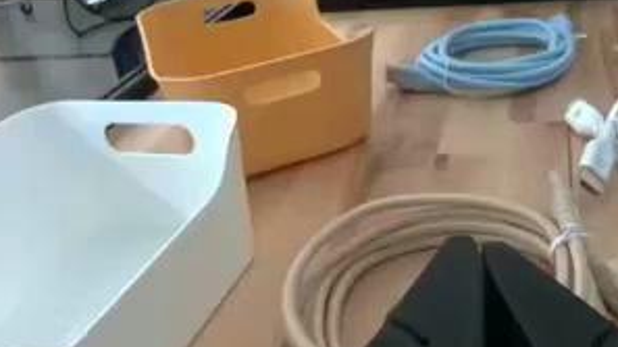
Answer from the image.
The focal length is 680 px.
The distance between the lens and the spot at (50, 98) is 262.2 cm.
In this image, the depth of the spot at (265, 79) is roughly 41.7 cm.
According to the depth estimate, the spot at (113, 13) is 327.9 cm from the camera.
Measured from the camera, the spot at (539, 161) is 37.1 cm away.
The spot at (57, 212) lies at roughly 38.3 cm from the camera.
